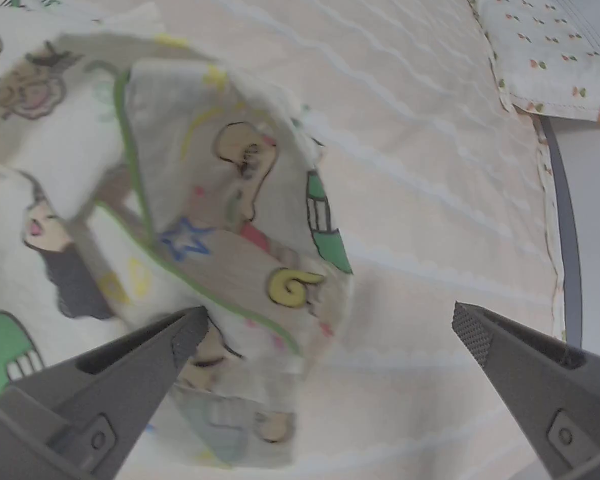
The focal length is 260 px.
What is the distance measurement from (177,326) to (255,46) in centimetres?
19.3

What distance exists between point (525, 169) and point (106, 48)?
0.59m

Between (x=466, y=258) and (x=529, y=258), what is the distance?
0.20 meters

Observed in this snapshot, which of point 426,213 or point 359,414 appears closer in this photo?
point 359,414

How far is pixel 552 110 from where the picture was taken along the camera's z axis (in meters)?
0.38

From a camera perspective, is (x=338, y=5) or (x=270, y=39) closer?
(x=270, y=39)

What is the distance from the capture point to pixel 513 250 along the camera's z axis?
29.8 centimetres

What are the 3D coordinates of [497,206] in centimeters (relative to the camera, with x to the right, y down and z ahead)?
(25.8, -3.3, 28.7)

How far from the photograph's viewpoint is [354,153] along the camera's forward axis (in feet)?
0.64

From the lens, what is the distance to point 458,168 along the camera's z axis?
25.0 centimetres

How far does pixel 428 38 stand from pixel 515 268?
36.3cm

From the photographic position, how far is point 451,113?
26.1 centimetres

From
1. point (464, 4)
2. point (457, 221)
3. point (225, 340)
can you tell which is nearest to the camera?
point (225, 340)

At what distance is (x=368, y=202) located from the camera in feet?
0.65

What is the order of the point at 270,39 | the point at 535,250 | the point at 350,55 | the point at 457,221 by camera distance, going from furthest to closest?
the point at 535,250 → the point at 457,221 → the point at 350,55 → the point at 270,39

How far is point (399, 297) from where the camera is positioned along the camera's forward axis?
0.20 metres

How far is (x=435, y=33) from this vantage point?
30.6 cm

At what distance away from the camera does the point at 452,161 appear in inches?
9.69

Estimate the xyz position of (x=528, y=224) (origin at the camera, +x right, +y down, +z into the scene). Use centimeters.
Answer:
(37.0, -0.7, 33.8)

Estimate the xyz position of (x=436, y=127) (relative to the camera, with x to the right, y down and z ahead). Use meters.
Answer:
(0.148, -0.117, 0.241)

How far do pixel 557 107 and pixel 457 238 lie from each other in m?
0.52

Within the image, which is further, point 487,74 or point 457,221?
point 487,74

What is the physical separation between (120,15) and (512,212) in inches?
19.65
